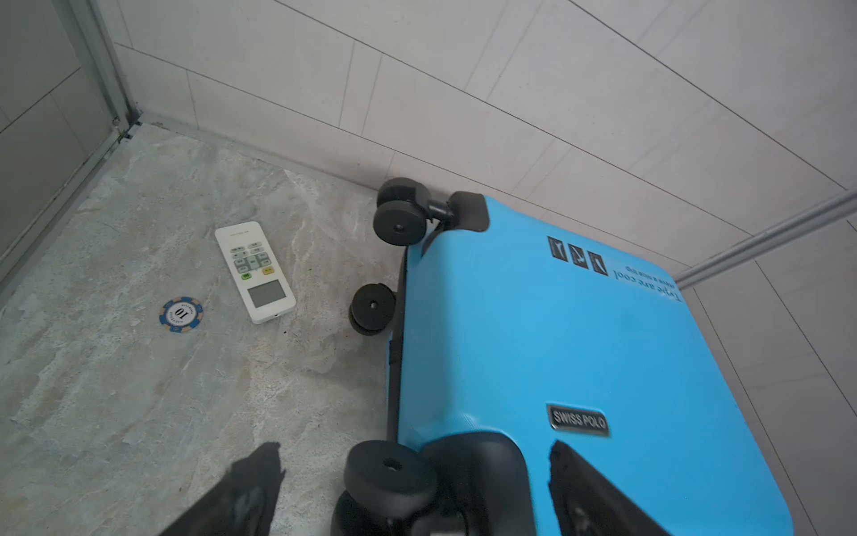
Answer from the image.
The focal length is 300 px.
[request] Hey, if someone wanted to slide the white remote so it lines up with the gripper, would they push it right or left in the photo?
[reply] Right
[request] Is the blue poker chip more than 7 in distant from the gripper fingertips along a straight line?
[reply] Yep
[request] In the frame, is the black wheel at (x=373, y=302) left or right of the gripper jaws?
[reply] Left
